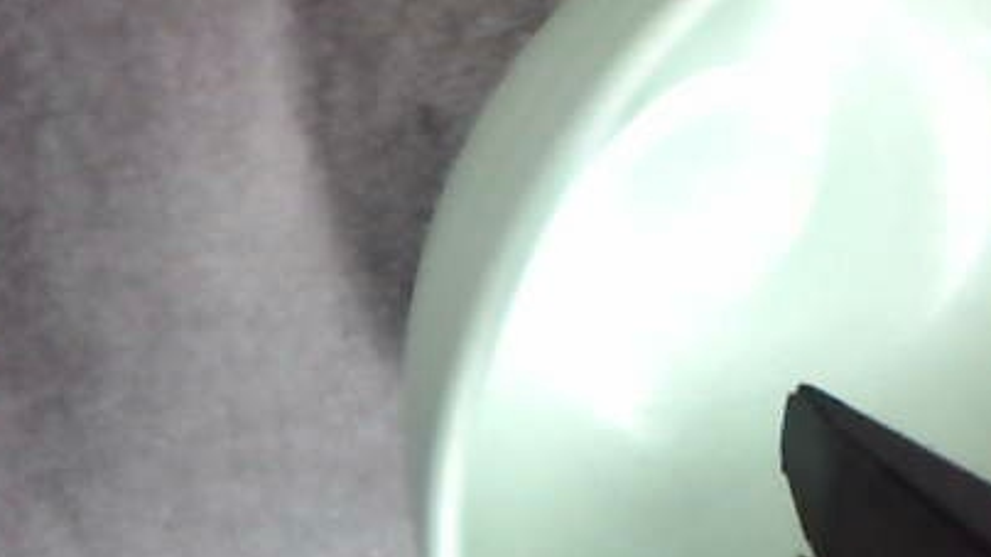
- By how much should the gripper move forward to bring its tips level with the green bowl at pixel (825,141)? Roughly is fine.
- about 5 cm
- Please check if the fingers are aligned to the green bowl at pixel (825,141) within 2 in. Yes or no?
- no
